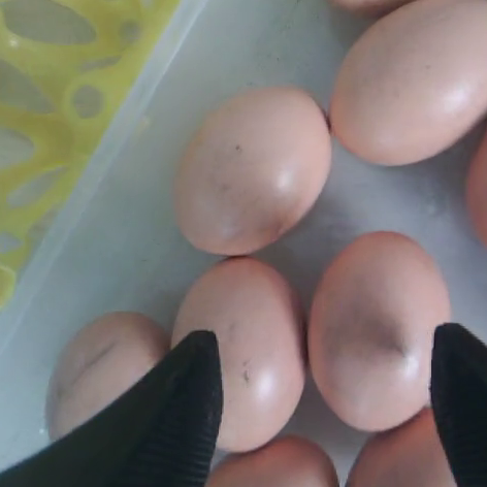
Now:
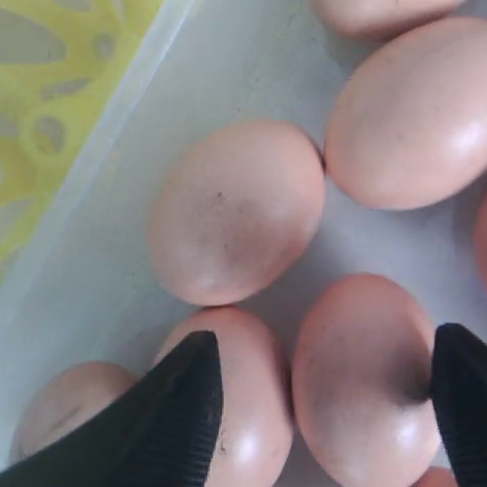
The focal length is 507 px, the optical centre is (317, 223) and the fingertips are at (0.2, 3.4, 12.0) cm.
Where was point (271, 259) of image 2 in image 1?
[284, 214]
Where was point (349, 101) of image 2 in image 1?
[350, 67]
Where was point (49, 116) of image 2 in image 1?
[87, 84]
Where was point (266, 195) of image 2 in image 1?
[278, 155]
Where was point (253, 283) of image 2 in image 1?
[269, 236]
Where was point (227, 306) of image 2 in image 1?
[247, 257]
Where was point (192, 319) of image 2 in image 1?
[215, 269]
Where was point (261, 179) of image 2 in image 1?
[274, 139]
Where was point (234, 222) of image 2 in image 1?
[250, 180]
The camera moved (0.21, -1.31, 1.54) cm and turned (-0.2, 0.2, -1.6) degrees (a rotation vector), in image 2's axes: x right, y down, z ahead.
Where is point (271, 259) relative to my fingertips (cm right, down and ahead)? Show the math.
In image 1: (284, 214)
Lens distortion: small
Corrected for the turn = (284, 214) rotated by (0.2, -0.2, 1.6) degrees = (283, 211)
Parallax in y = 211 - 259 = -48 px
Pixels from centre = 211 - 223 = -12 px
Depth = (focal length · move down - pixels from centre · move ahead) / parallax = (507 · (-1.31) - (-12) · 1.54) / (-48) = (-664.17 - (-18.48)) / (-48) = -645.69 / (-48) = 13.5 cm
Right of the camera = (x - centre x) · depth / focal length = (271 - 317) · 13.5 / 507 = -1.2 cm
Down from the camera = (y - centre y) · depth / focal length = (259 - 223) · 13.5 / 507 = 1.0 cm
Offset = (right, down, depth) - fingertips = (-1.2, 1.0, 13.5) - (0.2, 3.4, 12.0) = (-1.4, -2.4, 1.5) cm
Between the fingers? no
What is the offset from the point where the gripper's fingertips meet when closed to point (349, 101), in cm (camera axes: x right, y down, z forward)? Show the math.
In image 1: (350, 67)
Lens distortion: small
Corrected for the turn = (350, 67) rotated by (0.2, -0.2, 1.6) degrees = (353, 66)
Parallax in y = 66 - 101 = -35 px
Pixels from centre = 66 - 223 = -157 px
Depth = (focal length · move down - pixels from centre · move ahead) / parallax = (507 · (-1.31) - (-157) · 1.54) / (-35) = (-664.17 - (-241.78)) / (-35) = -422.39 / (-35) = 12.1 cm
Right of the camera = (x - centre x) · depth / focal length = (349 - 317) · 12.1 / 507 = 0.8 cm
Down from the camera = (y - centre y) · depth / focal length = (101 - 223) · 12.1 / 507 = -2.9 cm
Offset = (right, down, depth) - fingertips = (0.8, -2.9, 12.1) - (0.2, 3.4, 12.0) = (0.6, -6.3, 0.1) cm
Between the fingers? no
